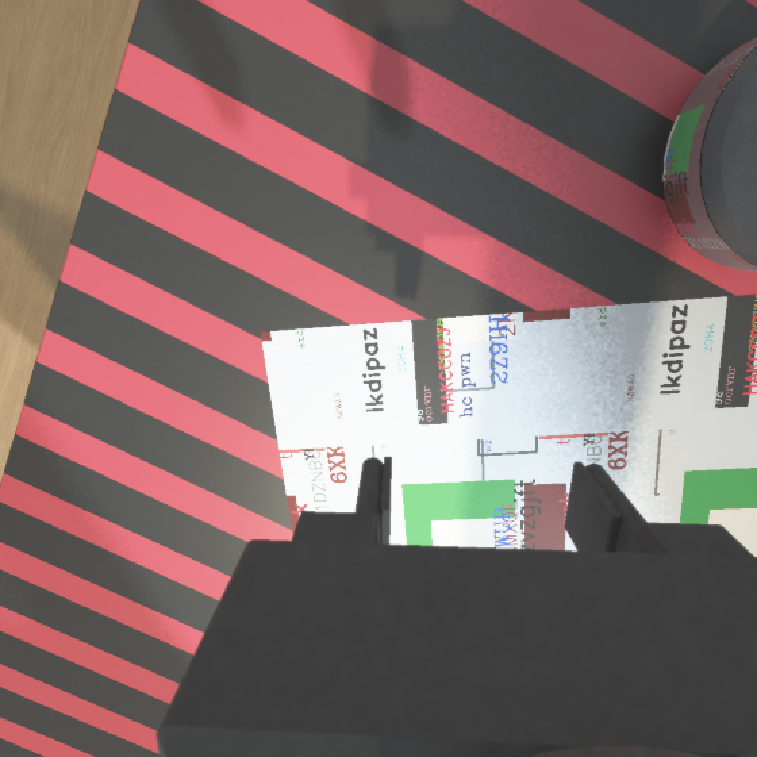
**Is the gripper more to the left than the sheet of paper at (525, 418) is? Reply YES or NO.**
YES

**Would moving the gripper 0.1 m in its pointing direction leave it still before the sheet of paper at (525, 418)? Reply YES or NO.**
NO

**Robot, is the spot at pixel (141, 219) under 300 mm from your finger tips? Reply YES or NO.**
YES

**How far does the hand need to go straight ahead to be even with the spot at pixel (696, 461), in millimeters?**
82 mm

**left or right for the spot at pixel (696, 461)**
right

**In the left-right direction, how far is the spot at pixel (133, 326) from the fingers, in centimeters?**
15 cm to the left

